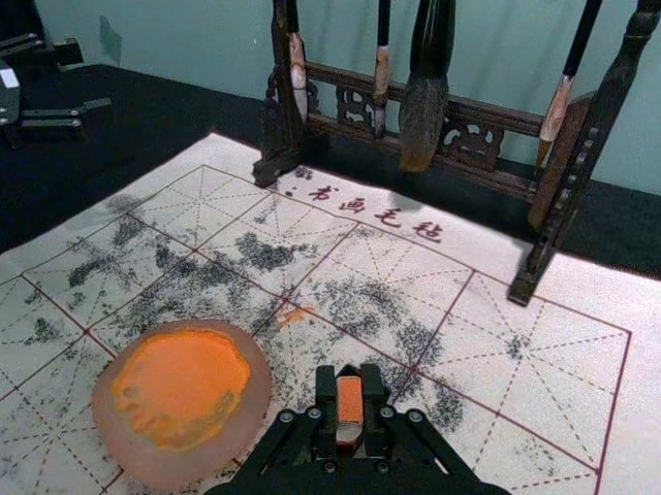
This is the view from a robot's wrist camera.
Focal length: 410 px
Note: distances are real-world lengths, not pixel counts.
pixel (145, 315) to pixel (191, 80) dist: 17.7 inches
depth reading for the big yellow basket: Not in the image
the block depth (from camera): 5.8 inches
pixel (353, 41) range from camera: 17.0 inches
